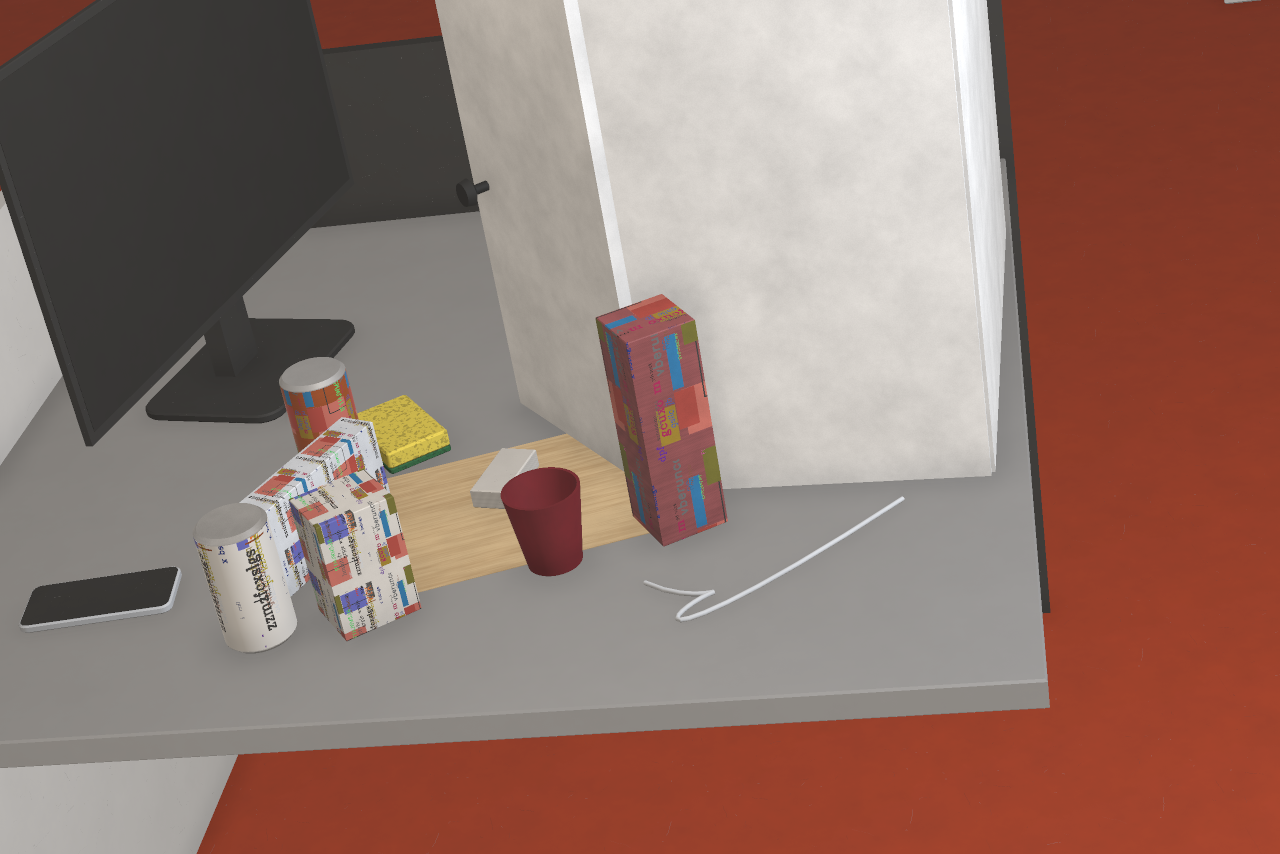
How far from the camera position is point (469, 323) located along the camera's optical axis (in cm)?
245.6

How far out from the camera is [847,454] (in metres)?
2.019

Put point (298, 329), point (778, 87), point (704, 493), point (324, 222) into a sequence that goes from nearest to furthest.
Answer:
point (778, 87) < point (704, 493) < point (298, 329) < point (324, 222)

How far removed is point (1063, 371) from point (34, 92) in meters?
1.920

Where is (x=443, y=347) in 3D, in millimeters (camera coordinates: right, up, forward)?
(-217, 88, 2414)

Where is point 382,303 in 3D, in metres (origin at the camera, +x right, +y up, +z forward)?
(-0.298, 0.143, 2.538)

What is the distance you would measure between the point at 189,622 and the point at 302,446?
230 mm

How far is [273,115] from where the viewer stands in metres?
2.451

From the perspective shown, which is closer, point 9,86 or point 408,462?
point 9,86

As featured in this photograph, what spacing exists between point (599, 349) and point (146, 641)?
0.494 m

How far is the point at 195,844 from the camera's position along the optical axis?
278.0cm

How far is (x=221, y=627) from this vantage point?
194.8cm

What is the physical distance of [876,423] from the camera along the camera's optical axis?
6.551ft

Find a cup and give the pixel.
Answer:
(546,518)

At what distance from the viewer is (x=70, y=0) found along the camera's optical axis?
620.0 cm

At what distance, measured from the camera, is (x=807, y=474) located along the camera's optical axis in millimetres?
2037

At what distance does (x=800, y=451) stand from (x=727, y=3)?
0.436 metres

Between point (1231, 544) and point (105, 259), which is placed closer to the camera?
point (105, 259)
